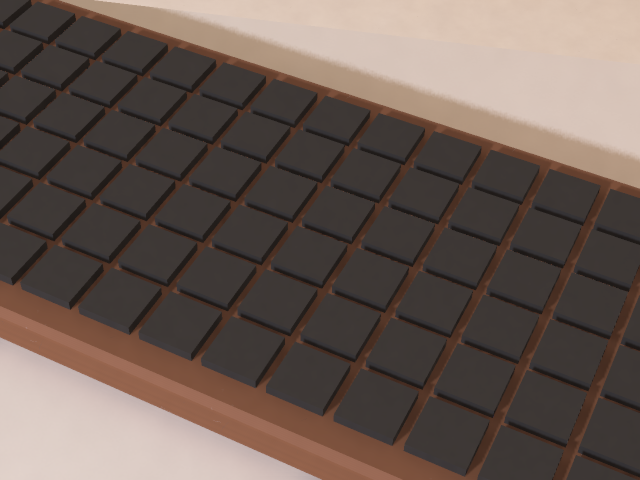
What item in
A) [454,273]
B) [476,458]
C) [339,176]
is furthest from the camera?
[339,176]

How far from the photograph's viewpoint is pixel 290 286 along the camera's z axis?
0.997 feet

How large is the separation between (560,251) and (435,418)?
0.228 ft

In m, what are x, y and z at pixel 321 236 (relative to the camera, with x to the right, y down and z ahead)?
(0.000, -0.001, 0.317)

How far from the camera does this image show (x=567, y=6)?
2074 mm

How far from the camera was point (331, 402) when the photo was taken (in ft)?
0.922

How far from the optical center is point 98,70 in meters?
0.368

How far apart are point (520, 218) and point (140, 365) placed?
0.119 m

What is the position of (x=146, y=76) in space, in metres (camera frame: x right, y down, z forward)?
(-0.058, -0.055, 0.372)

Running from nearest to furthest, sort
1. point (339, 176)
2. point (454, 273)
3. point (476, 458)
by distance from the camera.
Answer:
point (476, 458) → point (454, 273) → point (339, 176)

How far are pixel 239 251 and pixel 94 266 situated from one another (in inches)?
1.58

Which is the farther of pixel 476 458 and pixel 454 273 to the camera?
pixel 454 273

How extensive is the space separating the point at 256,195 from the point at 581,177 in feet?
0.327

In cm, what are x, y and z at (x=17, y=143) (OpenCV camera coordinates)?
(-9.3, -3.0, 34.3)

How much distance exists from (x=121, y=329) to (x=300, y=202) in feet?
0.218

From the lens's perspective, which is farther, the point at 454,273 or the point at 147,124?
the point at 147,124

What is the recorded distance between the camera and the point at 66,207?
0.324 metres

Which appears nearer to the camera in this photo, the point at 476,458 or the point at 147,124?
the point at 476,458

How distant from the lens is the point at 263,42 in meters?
0.409

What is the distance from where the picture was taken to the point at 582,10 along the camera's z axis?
206.6 centimetres

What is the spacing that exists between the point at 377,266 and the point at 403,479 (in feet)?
0.218

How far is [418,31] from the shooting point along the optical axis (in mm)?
2011

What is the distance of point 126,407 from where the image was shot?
29.6cm
